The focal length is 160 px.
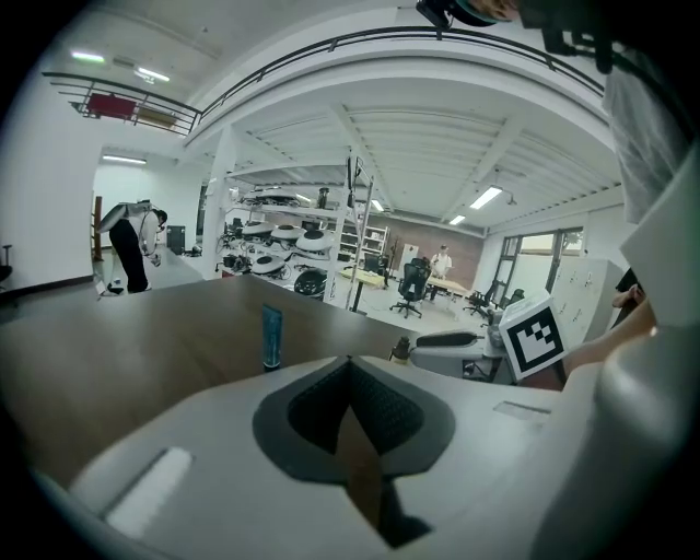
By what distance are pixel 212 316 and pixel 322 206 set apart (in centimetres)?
122.0

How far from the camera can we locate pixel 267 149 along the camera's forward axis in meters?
2.604

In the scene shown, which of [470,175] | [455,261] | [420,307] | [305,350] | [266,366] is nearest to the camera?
[266,366]

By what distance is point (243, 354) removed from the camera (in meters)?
0.236

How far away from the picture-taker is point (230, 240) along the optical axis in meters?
1.670

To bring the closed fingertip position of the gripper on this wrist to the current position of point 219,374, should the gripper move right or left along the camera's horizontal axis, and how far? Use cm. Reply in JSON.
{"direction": "left", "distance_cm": 19.6}

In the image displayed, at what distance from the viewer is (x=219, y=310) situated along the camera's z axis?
33.8cm

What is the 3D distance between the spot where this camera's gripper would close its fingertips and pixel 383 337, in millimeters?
309

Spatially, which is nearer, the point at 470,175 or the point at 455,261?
the point at 470,175

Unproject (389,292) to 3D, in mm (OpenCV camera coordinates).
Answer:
(1112, 410, 4423)

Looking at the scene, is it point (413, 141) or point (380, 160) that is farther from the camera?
point (380, 160)

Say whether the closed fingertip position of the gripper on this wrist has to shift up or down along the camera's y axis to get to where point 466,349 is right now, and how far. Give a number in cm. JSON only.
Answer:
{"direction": "down", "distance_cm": 3.8}

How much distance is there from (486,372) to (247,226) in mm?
2165

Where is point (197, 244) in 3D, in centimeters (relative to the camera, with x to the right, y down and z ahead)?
(-507.5, -111.1, 432.9)

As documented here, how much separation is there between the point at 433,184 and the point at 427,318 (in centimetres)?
287.8

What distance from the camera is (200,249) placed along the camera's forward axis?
403.5cm

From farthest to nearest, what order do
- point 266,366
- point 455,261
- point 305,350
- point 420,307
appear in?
point 455,261, point 420,307, point 305,350, point 266,366

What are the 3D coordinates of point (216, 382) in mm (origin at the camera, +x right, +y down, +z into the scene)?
(-184, 145, 168)

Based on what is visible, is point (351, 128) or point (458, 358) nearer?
point (458, 358)

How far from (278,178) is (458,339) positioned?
7.617 ft

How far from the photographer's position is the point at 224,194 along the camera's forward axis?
6.068ft

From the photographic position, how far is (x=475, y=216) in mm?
3974

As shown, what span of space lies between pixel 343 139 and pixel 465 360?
10.301 ft

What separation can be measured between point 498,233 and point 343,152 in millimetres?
4881

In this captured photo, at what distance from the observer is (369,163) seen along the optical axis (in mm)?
2685

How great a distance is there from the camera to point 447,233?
183.55 inches

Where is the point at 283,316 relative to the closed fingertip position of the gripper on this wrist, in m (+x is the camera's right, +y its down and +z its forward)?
(-0.173, 0.045, 0.285)
